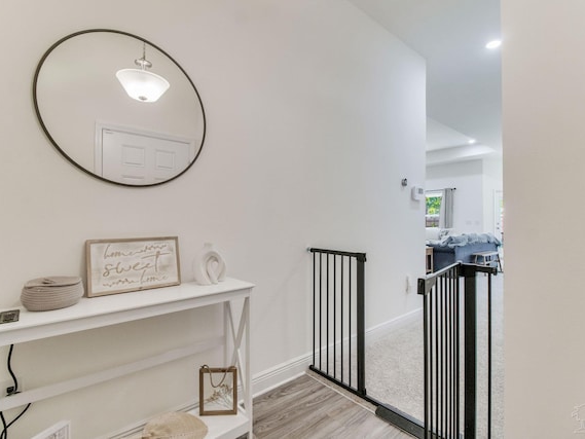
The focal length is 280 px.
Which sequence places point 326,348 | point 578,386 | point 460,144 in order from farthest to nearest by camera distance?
point 460,144, point 326,348, point 578,386

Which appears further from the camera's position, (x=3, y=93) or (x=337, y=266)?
(x=337, y=266)

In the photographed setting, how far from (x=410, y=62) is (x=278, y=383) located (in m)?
3.51

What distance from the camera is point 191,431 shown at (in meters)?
1.33

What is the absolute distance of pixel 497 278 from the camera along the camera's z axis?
5.55 metres

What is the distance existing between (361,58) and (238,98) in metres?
1.50

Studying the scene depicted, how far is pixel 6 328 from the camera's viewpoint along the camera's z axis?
936 millimetres

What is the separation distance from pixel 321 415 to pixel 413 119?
9.96 feet

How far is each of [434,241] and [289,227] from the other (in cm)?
499

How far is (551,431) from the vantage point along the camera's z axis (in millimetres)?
890

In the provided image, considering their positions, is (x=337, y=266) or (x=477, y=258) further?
(x=477, y=258)

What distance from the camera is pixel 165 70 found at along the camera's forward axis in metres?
1.56

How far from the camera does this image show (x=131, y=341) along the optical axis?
4.75ft

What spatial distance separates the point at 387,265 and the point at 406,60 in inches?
90.9

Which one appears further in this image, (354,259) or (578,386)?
(354,259)

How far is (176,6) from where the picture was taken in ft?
5.30

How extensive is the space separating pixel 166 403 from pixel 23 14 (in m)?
1.96

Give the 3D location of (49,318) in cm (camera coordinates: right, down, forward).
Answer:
(-86, 35, 102)

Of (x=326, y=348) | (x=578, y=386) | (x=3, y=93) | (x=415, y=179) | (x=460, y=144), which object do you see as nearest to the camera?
(x=578, y=386)

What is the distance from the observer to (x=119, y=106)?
1.43m

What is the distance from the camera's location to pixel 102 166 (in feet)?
4.57

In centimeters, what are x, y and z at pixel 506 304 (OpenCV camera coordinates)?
(79, 31, 100)

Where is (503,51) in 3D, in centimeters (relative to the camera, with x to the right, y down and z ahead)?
(78, -62, 101)
